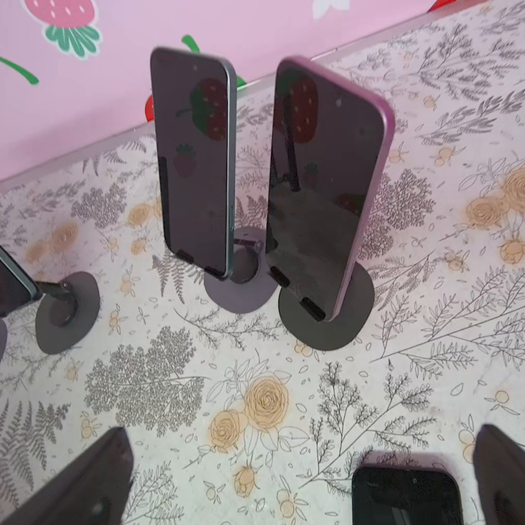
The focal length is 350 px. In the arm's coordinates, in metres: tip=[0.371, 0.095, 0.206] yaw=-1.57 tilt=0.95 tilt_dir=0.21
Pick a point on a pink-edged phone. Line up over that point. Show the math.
Pink-edged phone: pixel (323, 181)
Where the gripper would land: (369, 437)
Gap right in the image ≈ 0.000 m
Gap up in the image ≈ 0.116 m
Image right, in the arm's axes = (cos(yaw), sin(yaw)) = (cos(-1.57), sin(-1.57)) = (0.001, -1.000)
Image up, in the arm's axes = (-sin(yaw), cos(yaw)) = (1.000, 0.001)
Move = gap right × image right + gap up × image up = 0.000 × (0.001, -1.000) + 0.116 × (1.000, 0.001) = (0.116, 0.000) m
New position = tip + move = (0.371, 0.095) + (0.116, 0.000) = (0.487, 0.095) m
Distance to move = √(0.116² + 0.000²) = 0.116 m
Already lined up (within 0.02 m)? 0.116 ≥ 0.02, so no
